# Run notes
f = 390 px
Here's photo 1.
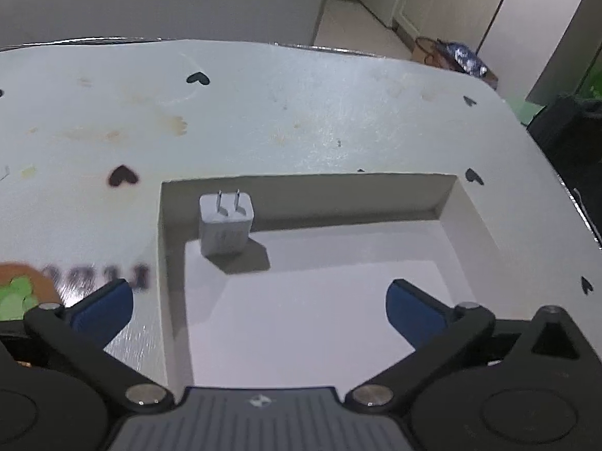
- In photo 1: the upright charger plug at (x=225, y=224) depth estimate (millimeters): 261
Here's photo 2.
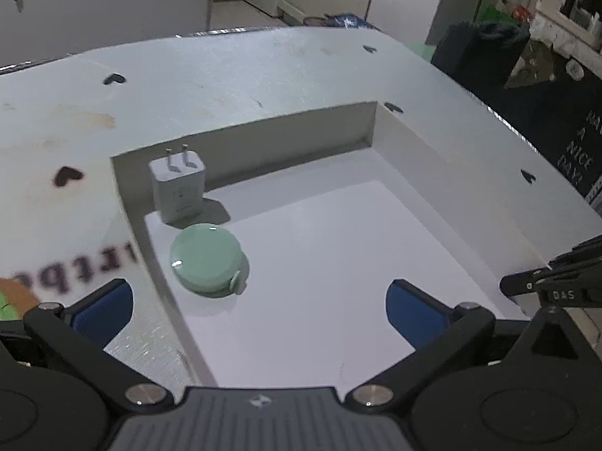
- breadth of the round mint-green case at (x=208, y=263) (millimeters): 51
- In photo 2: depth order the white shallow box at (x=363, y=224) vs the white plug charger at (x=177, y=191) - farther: white shallow box
